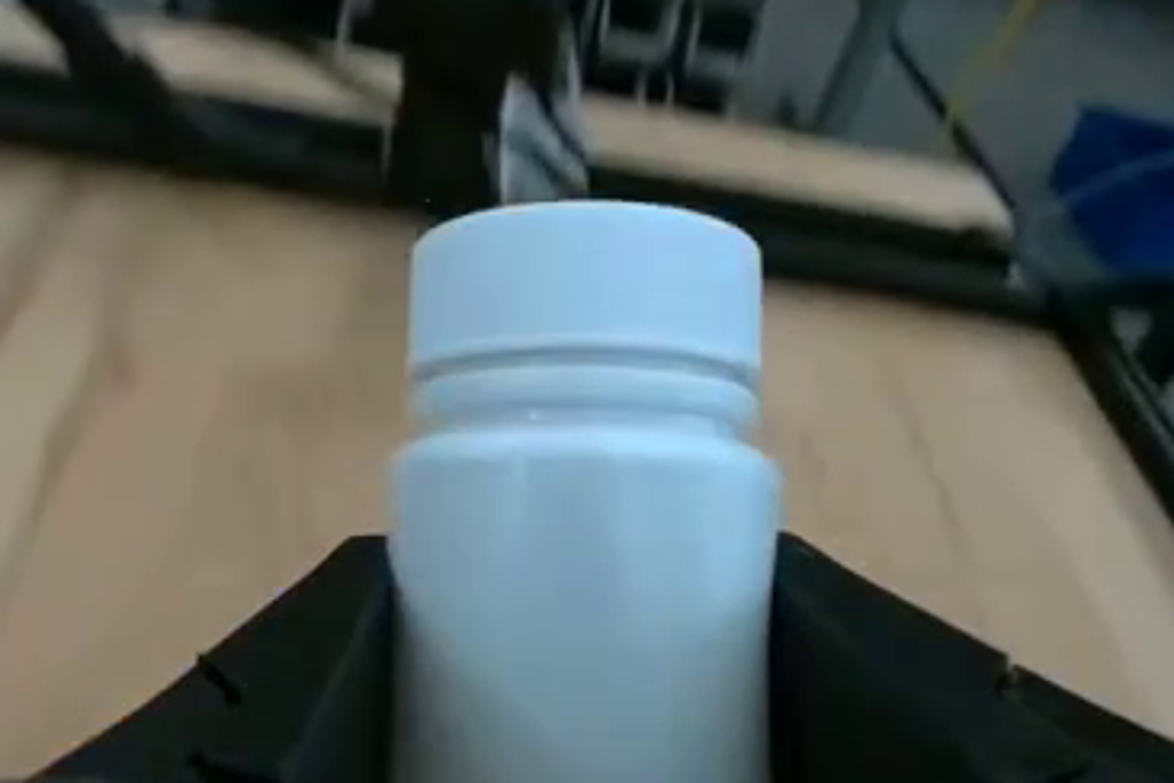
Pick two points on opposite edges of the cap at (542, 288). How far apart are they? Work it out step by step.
Real size ≈ 3.2 cm
Edges: (413, 286), (763, 293)
Size in pixels = √((763 - 413)² + (293 - 286)²) = 350 px
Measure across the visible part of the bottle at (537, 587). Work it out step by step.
Real size ≈ 3.2 cm
Edges: (398, 586), (767, 589)
Size in pixels = √((767 - 398)² + (589 - 586)²) = 369 px
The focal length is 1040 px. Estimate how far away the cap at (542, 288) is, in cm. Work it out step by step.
Depth = focal length · real size / size in pixels = 1040 · 3.2 / 350 = 9.5 cm
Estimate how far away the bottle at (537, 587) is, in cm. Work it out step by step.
Depth = focal length · real size / size in pixels = 1040 · 3.2 / 369 = 9.0 cm
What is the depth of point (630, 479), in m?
0.08
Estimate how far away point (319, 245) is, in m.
0.52
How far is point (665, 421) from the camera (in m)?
0.09
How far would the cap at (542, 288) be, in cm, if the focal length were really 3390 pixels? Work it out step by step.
Depth = focal length · real size / size in pixels = 3390 · 3.2 / 350 = 31.0 cm
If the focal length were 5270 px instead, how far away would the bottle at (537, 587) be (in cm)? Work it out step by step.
Depth = focal length · real size / size in pixels = 5270 · 3.2 / 369 = 45.7 cm
